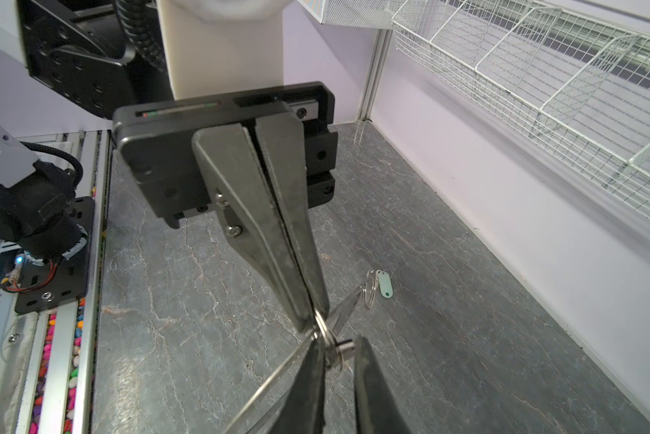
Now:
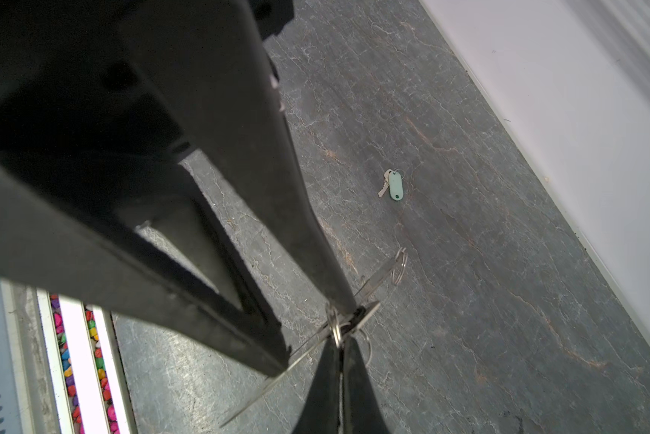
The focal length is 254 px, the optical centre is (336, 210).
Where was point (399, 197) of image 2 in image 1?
[389, 295]
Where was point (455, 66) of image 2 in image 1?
[426, 189]
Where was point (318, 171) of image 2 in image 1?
hidden
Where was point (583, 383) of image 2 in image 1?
out of view
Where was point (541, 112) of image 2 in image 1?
[501, 221]
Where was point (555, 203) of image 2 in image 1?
[536, 300]
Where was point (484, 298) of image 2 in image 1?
[488, 403]
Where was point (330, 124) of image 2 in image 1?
[325, 233]
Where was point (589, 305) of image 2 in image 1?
[604, 411]
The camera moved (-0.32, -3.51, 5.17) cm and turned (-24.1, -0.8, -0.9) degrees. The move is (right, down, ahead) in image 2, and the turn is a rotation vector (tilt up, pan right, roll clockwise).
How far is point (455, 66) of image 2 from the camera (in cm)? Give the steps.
Same point in image 1: (426, 189)
Lens distortion: small, but non-square pixels can throw off triangulation
Depth: about 54.4 cm
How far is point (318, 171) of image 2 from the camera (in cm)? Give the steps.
Same point in image 1: hidden, so can't triangulate
Depth: about 41.3 cm
